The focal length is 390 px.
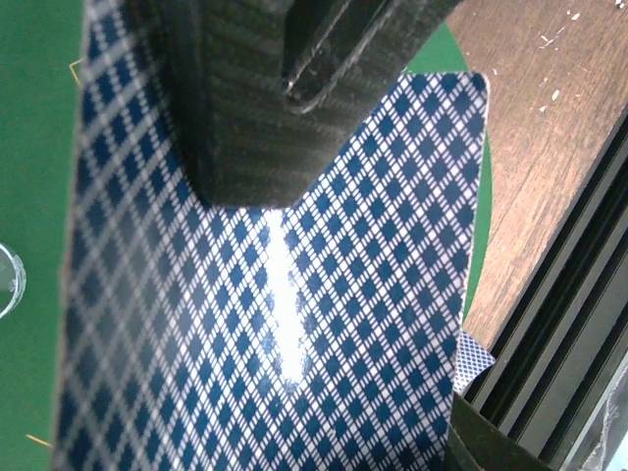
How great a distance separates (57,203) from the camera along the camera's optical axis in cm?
27.8

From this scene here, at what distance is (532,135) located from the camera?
0.980ft

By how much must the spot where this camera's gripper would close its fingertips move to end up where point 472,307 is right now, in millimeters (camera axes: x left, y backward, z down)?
(-118, -200, 18)

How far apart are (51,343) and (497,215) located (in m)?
0.35

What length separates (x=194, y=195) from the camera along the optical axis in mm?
62

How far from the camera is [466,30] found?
29.6 cm

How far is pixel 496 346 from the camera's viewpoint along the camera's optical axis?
304 millimetres

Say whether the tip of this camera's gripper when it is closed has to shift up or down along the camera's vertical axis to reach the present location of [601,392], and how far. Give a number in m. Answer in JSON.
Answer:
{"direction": "down", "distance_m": 0.086}

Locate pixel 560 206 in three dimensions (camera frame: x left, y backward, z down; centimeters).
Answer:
(-19.1, -30.0, -2.6)

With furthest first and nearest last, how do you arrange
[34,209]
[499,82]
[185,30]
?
[499,82] > [34,209] > [185,30]

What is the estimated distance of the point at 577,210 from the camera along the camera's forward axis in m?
0.30

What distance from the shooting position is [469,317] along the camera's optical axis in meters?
0.29

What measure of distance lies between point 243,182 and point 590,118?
345 millimetres

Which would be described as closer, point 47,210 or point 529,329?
point 47,210

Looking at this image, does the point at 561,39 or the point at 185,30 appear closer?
the point at 185,30

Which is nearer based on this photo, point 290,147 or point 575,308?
point 290,147

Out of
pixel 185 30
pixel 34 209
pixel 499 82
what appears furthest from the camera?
pixel 499 82

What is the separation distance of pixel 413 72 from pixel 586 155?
0.15 meters

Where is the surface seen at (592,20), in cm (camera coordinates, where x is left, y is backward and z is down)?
(-21.8, -30.2, -17.4)

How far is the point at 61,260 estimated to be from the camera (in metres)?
0.28

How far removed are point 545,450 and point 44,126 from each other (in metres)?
0.34

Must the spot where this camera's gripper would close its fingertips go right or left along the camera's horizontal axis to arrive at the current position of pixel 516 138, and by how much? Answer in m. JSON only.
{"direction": "right", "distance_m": 0.154}

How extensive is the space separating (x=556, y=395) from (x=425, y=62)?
0.913ft

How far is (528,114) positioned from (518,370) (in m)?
0.28

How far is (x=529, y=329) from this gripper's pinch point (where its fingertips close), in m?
0.27

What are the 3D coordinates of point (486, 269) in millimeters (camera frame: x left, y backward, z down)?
(-130, -297, 24)

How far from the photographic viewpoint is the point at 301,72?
0.05m
